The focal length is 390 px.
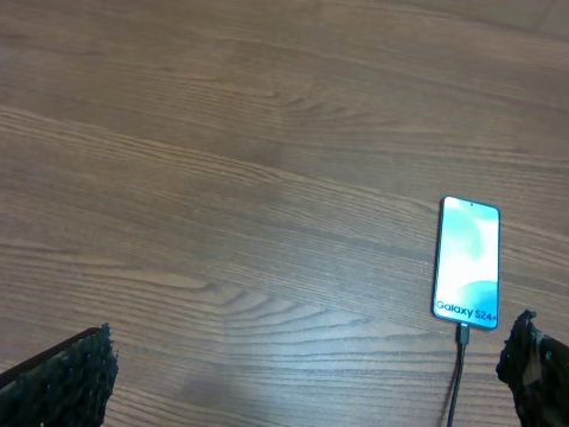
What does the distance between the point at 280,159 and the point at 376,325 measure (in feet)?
0.773

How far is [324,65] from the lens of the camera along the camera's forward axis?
0.574 m

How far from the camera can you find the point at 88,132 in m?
0.502

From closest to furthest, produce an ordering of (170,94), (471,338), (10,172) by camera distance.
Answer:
(471,338)
(10,172)
(170,94)

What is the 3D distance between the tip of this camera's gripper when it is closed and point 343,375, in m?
0.340

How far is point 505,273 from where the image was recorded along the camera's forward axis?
45.7 cm

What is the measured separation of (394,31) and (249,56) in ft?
0.789

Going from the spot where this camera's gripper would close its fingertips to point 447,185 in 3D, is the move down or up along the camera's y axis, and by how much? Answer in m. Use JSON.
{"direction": "up", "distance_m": 0.071}

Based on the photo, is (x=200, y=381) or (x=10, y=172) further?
(x=10, y=172)

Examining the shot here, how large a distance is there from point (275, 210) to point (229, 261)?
0.084 meters

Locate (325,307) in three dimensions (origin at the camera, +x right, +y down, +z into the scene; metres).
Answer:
(0.046, 0.105, 0.429)

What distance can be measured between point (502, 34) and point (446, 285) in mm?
461

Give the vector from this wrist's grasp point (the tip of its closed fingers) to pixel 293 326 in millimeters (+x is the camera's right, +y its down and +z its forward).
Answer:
(7, 89, 323)

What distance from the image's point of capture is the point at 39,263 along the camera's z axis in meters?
0.430

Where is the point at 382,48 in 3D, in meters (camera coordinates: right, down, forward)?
(0.154, -0.259, 0.597)

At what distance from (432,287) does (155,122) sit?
15.98 inches

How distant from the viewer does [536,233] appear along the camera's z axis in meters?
0.482

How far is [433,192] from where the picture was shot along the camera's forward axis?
497 millimetres

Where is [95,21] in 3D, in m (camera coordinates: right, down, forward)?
(-0.282, -0.286, 0.581)

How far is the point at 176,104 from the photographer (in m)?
0.527

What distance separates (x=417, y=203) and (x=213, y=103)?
304 mm

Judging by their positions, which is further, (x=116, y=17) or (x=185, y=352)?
(x=116, y=17)

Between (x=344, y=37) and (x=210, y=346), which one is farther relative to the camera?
(x=344, y=37)

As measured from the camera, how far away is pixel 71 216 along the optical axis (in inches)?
17.88

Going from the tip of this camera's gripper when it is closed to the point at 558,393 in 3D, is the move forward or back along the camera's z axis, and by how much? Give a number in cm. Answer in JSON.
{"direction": "back", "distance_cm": 2.3}

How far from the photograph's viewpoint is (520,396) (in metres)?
0.084

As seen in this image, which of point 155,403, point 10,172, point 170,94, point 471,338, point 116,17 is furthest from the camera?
point 116,17
